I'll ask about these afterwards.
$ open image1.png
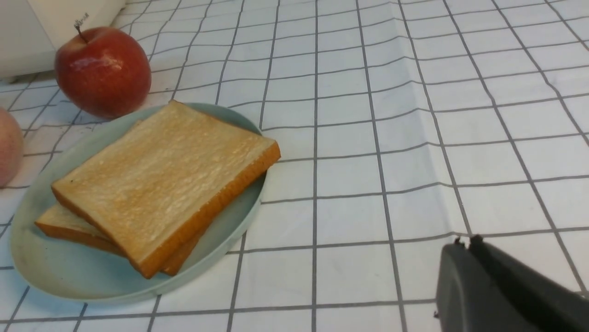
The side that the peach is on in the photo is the left.
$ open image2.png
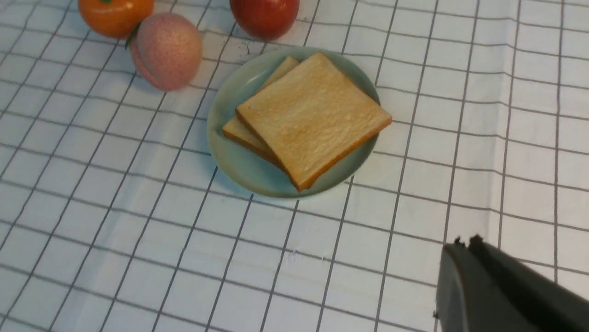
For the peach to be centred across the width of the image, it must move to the right.
